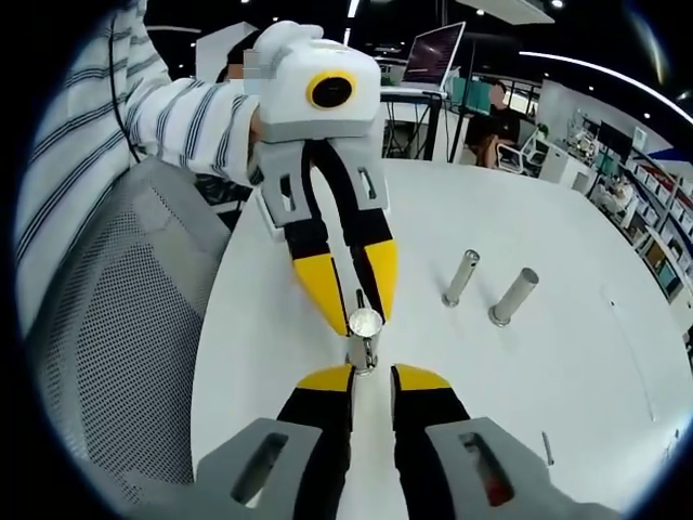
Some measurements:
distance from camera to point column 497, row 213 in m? 0.348
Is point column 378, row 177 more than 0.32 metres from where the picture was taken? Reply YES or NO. NO
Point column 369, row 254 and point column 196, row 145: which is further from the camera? point column 196, row 145
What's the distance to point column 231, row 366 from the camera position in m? 0.156
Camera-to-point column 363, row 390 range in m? 0.153
